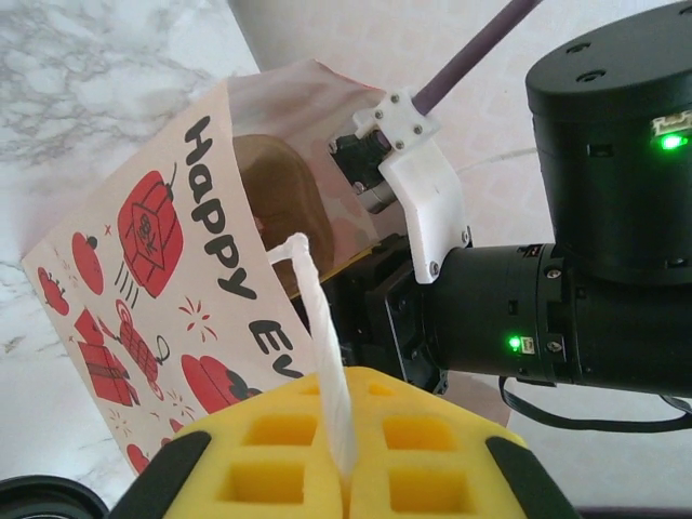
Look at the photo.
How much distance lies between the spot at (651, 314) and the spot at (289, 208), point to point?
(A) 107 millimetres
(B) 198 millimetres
B
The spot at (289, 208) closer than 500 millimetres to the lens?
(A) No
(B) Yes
B
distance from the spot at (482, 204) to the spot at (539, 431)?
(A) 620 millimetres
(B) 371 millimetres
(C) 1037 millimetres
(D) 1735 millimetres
B
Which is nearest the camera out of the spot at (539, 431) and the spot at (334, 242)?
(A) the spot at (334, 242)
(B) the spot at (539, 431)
A
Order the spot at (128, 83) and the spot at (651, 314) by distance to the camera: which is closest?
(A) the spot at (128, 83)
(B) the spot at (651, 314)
B
